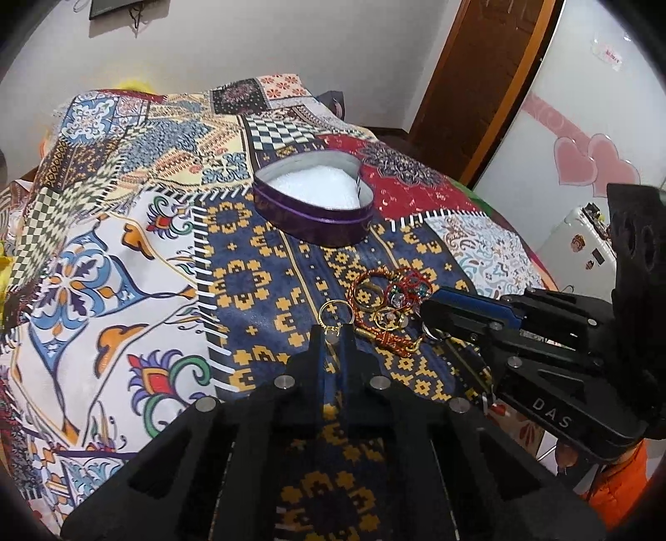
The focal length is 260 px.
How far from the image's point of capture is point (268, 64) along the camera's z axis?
3.350 ft

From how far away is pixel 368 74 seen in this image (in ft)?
4.48

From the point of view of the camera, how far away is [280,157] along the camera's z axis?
0.26 metres

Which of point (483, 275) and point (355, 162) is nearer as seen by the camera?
point (483, 275)

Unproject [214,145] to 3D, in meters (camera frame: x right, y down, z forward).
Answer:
(-0.140, -0.144, 0.251)

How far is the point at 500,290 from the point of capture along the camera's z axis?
181 millimetres

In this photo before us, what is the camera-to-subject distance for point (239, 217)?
0.658 feet

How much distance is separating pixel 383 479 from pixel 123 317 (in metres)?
0.16

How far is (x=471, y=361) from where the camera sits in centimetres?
13.9

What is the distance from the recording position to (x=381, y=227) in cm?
21.2

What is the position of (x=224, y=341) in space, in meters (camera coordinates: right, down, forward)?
(-0.056, 0.037, 0.119)

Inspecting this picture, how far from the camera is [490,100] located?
1185 millimetres

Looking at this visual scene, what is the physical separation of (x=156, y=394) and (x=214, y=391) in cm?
2.8

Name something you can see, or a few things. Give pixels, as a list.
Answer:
- gold ring (336, 313)

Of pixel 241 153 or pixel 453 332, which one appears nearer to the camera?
pixel 453 332

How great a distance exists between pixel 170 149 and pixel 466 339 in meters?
0.32

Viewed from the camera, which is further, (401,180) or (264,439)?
(401,180)

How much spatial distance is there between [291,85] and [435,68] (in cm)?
161.0
